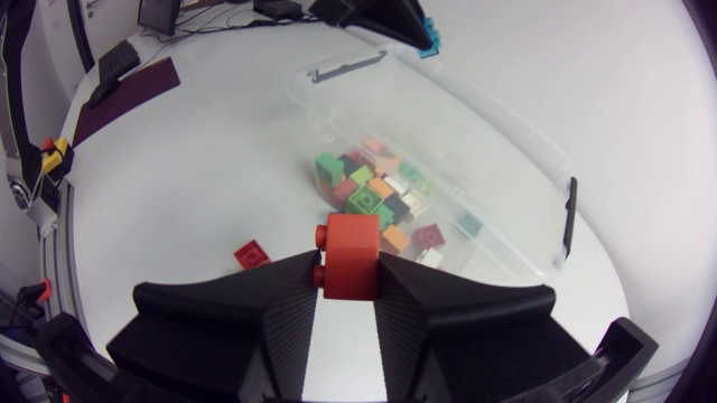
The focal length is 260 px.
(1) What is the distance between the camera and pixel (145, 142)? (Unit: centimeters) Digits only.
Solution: 37.0
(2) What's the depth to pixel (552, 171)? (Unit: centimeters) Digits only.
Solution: 22.7
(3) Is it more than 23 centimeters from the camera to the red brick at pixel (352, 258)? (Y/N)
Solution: N.
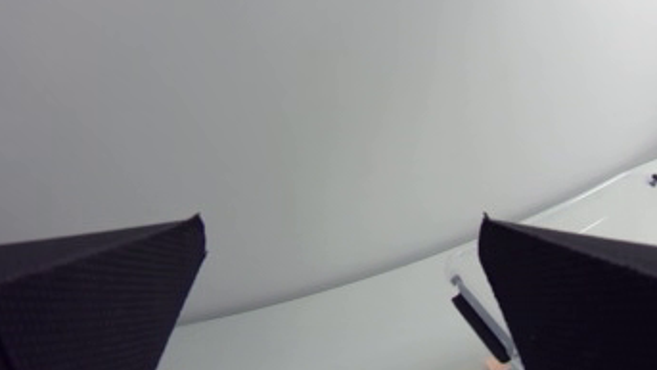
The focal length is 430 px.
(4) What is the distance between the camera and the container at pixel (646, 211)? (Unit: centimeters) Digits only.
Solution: 42.5
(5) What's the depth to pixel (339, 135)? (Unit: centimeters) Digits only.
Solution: 66.8
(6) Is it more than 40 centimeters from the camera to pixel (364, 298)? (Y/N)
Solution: Y.
